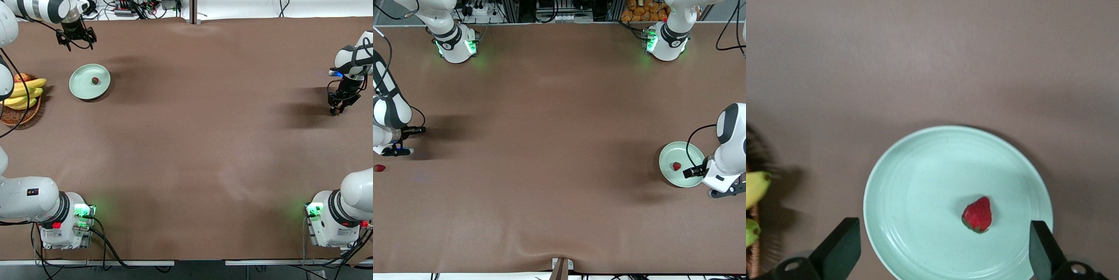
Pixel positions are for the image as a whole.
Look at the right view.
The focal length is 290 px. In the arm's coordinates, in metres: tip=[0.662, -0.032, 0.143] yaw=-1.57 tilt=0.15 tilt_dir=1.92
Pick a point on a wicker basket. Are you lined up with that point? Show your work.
Wicker basket: pixel (746, 168)
Going straight down, the gripper lands at: (973, 167)
Gap right in the picture ≈ -0.248 m
Gap up in the picture ≈ 0.000 m
Picture right, in the arm's axes = (cos(yaw), sin(yaw)) = (cos(-1.57), sin(-1.57)) = (0.001, -1.000)
Picture up, in the arm's axes = (-sin(yaw), cos(yaw)) = (1.000, 0.001)
Move = gap right × picture right + gap up × picture up = -0.248 × (0.001, -1.000) + 0.000 × (1.000, 0.001) = (0.000, 0.248) m
Target = tip + move = (0.662, -0.032) + (0.000, 0.248) = (0.662, 0.216) m
Length of the move = √(0.000² + 0.248²) = 0.248 m
Lined up (within 0.02 m)? 0.248 ≥ 0.02, so no
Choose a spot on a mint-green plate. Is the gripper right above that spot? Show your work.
Mint-green plate: pixel (909, 190)
Going straight down, the gripper lands at: (973, 167)
Gap right in the picture ≈ -0.073 m
Gap up in the picture ≈ -0.030 m
Picture right, in the arm's axes = (cos(yaw), sin(yaw)) = (cos(-1.57), sin(-1.57)) = (0.001, -1.000)
Picture up, in the arm's axes = (-sin(yaw), cos(yaw)) = (1.000, 0.001)
Move = gap right × picture right + gap up × picture up = -0.073 × (0.001, -1.000) + (-0.030) × (1.000, 0.001) = (-0.030, 0.073) m
Target = tip + move = (0.662, -0.032) + (-0.030, 0.073) = (0.632, 0.041) m
Length of the move = √((-0.030)² + 0.073²) = 0.079 m
Lined up (within 0.02 m)? 0.079 ≥ 0.02, so no
